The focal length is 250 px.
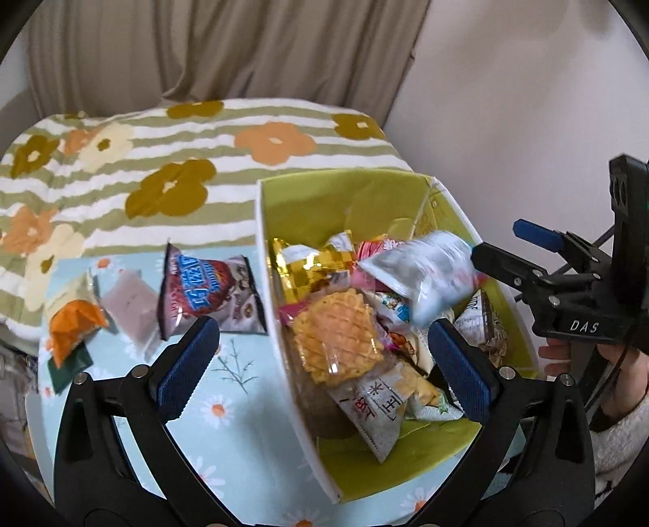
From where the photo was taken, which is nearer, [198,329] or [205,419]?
[198,329]

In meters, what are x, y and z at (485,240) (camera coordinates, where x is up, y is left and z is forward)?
(0.030, -0.551, 0.727)

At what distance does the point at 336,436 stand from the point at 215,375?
15.6 centimetres

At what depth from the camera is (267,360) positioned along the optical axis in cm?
27.0

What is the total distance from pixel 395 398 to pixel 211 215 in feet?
1.949

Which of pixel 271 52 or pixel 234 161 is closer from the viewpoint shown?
pixel 234 161

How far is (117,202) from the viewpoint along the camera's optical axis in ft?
1.775

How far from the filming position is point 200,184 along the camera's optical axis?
657 millimetres

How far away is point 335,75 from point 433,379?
129.5cm

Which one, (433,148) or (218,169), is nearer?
(218,169)

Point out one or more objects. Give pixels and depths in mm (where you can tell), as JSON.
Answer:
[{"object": "orange packet", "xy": [73, 324]}, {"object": "purple snack bag", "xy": [206, 292], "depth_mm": 234}, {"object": "pale pouch", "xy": [130, 308], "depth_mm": 227}, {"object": "waffle pack", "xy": [336, 336], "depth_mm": 220}, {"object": "green box", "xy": [308, 194], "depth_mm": 298}, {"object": "daisy cloth", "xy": [227, 429], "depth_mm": 209}]

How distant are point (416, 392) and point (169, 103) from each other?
4.555 ft

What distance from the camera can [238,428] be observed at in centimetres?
21.3

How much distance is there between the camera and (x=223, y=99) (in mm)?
1029

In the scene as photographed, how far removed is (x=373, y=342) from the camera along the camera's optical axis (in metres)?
0.213

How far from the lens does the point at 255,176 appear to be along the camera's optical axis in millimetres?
723

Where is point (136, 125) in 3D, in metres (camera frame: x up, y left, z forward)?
(0.527, 0.800, 0.741)

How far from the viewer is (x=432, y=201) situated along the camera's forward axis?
34.2 cm
